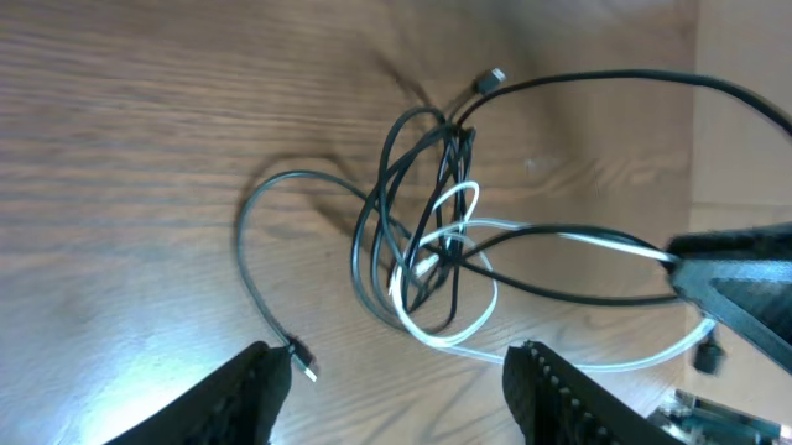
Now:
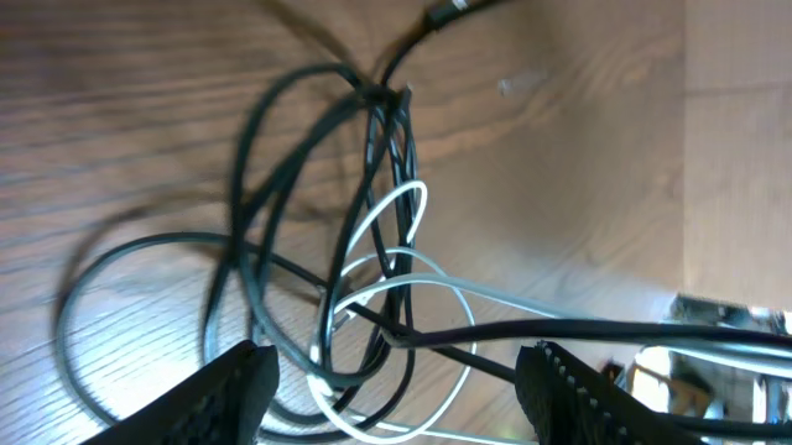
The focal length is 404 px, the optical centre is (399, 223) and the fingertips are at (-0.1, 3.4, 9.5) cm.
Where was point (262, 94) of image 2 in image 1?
[399, 119]
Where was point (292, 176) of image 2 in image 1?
[408, 164]
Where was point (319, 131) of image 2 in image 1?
[421, 145]
